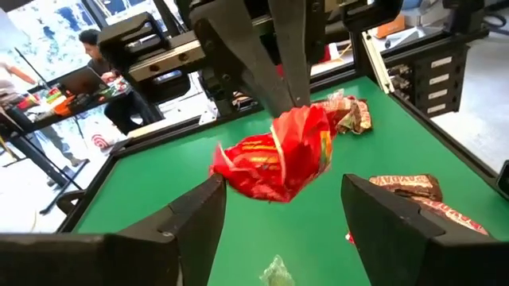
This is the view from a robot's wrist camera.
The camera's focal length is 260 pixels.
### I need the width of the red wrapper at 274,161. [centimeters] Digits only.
2.6

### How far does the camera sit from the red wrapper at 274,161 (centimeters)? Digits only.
9.6

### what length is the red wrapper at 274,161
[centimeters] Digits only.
4.2

